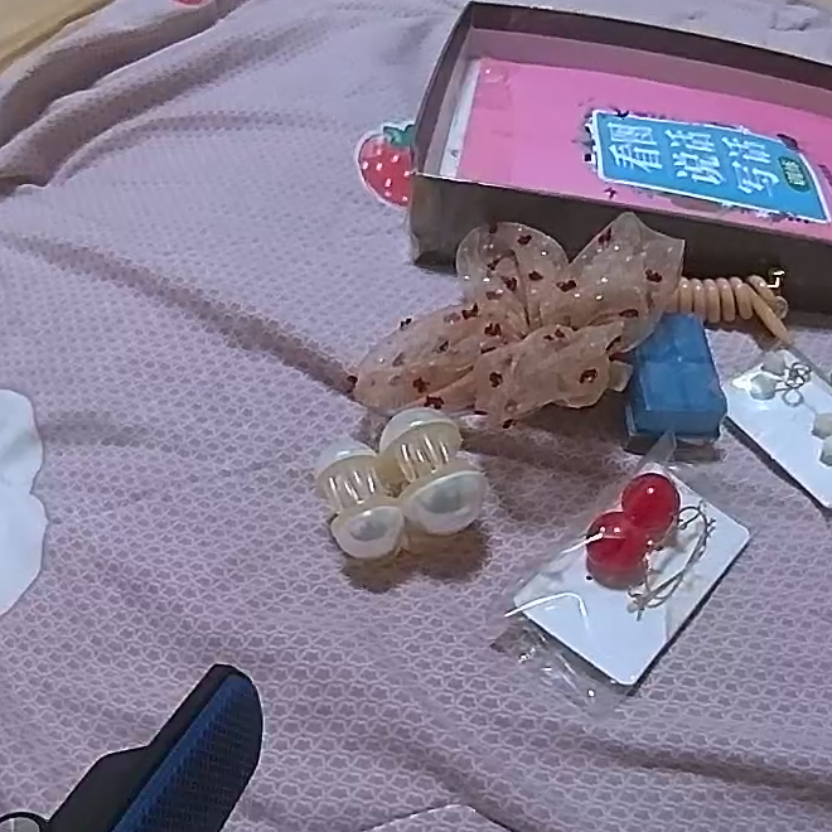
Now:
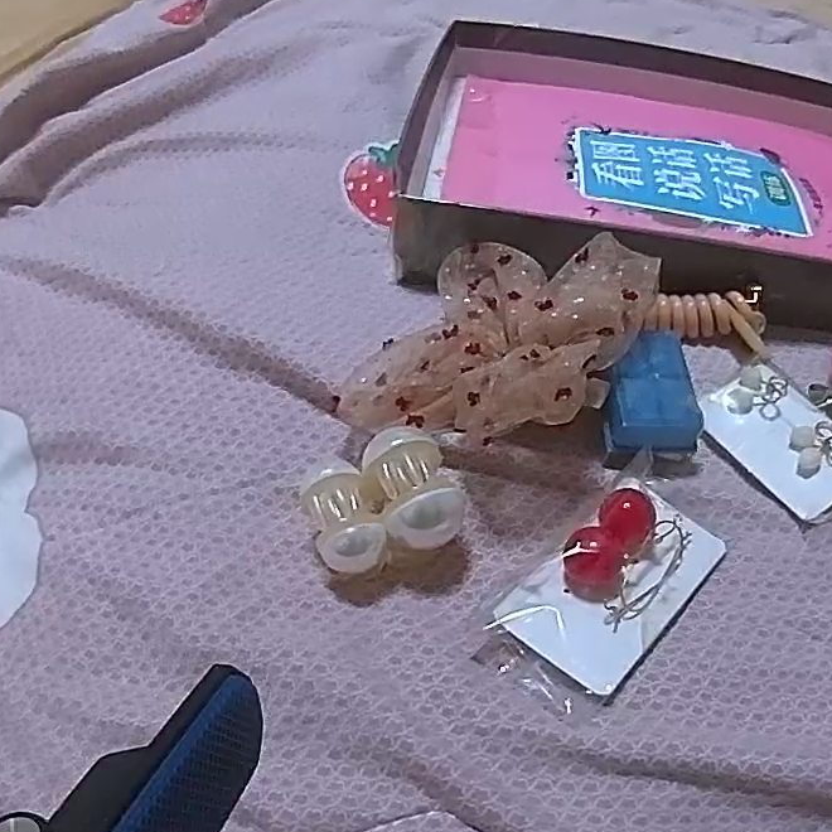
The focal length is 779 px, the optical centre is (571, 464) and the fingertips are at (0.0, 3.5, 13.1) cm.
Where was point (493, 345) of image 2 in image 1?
[513, 326]
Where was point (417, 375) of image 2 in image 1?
[436, 355]
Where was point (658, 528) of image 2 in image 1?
[682, 514]
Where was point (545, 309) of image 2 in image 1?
[567, 290]
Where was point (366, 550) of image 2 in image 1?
[382, 534]
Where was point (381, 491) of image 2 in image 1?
[399, 473]
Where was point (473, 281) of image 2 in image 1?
[492, 261]
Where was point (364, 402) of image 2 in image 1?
[382, 383]
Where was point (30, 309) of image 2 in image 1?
[36, 288]
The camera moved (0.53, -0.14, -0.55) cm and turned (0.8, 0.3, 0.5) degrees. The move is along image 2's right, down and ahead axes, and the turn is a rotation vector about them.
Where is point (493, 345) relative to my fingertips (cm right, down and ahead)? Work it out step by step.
Same point in image 1: (513, 326)
Lens distortion: small
With the camera's turn undone = (513, 326) rotated by (-0.8, -0.3, -0.5) degrees = (508, 338)
Shift in x = 508 - 493 = 15 px
Pixels from centre = 508 - 571 = -63 px
Depth = (focal length * move right - pixels from centre * move ahead) / shift = (779 * 0.53 - (-63) * (-0.55)) / 15 = (412.87 - 34.65) / 15 = 378.22 / 15 = 25.2 cm
Right of the camera = (x - centre x) * depth / focal length = (493 - 571) * 25.2 / 779 = -2.5 cm
Down from the camera = (y - centre y) * depth / focal length = (345 - 464) * 25.2 / 779 = -3.8 cm
From the fingertips = (right, down, depth) - fingertips = (-2.5, -3.8, 25.2) - (0.0, 3.5, 13.1) = (-2.5, -7.3, 12.1) cm
Between the fingers? no
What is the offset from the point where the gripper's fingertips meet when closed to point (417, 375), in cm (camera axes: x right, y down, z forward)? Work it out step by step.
Same point in image 1: (436, 355)
Lens distortion: small
With the camera's turn undone = (436, 355) rotated by (-0.8, -0.3, -0.5) degrees = (431, 367)
Shift in x = 431 - 417 = 14 px
Pixels from centre = 431 - 571 = -140 px
Depth = (focal length * move right - pixels from centre * move ahead) / shift = (779 * 0.53 - (-140) * (-0.55)) / 14 = (412.87 - 77) / 14 = 335.87 / 14 = 24.0 cm
Right of the camera = (x - centre x) * depth / focal length = (417 - 571) * 24.0 / 779 = -4.7 cm
Down from the camera = (y - centre y) * depth / focal length = (375 - 464) * 24.0 / 779 = -2.7 cm
From the fingertips = (right, down, depth) - fingertips = (-4.7, -2.7, 24.0) - (0.0, 3.5, 13.1) = (-4.7, -6.2, 10.9) cm
Between the fingers? no
